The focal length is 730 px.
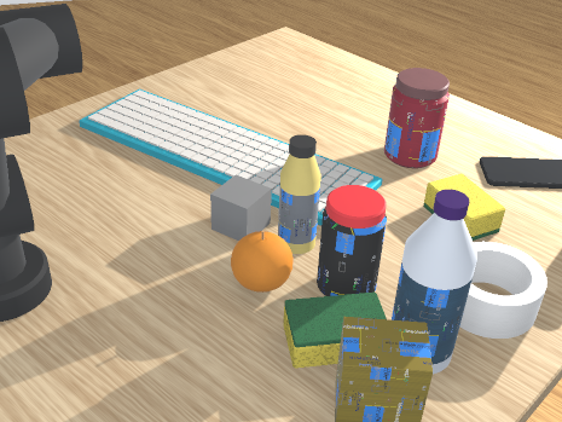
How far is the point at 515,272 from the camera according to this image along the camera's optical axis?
0.811 metres

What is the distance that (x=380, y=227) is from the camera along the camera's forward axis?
749 millimetres

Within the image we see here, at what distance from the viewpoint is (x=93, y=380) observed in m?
0.703

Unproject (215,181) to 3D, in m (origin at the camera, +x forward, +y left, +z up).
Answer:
(0.986, 0.087, 0.039)

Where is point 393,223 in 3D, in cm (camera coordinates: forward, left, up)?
(92.9, -14.5, -1.6)

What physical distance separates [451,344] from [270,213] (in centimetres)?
30.0

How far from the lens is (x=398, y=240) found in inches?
35.46

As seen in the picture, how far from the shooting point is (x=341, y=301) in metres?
0.751

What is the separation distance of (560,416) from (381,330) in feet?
4.232

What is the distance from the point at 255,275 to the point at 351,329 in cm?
16.3

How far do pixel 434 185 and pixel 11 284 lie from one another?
519mm

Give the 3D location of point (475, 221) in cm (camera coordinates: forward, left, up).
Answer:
(88.4, -23.9, -1.3)

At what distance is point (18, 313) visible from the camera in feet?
2.500

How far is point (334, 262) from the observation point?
0.769 meters

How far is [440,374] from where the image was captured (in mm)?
722

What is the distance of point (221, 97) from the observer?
119.2 centimetres
